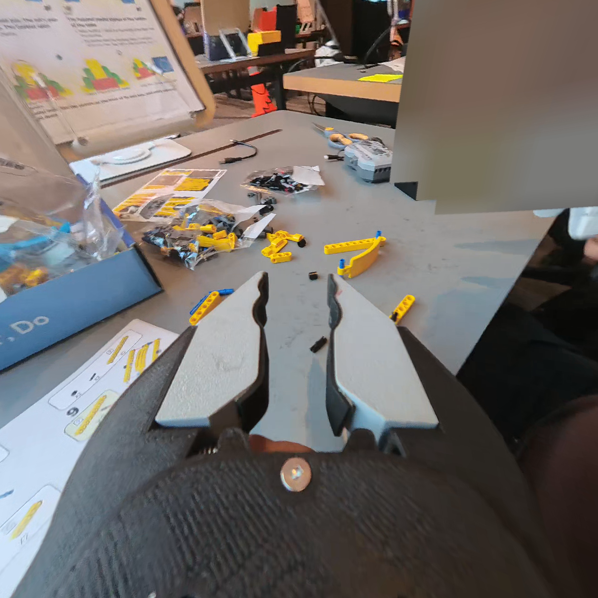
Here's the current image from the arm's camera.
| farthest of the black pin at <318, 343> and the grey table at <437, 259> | The grey table. |
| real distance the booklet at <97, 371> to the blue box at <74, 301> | 63 millimeters. |
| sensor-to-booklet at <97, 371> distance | 196 millimeters. |
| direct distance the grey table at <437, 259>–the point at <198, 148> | 571 millimeters. |
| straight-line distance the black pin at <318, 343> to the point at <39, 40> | 569 millimeters. |
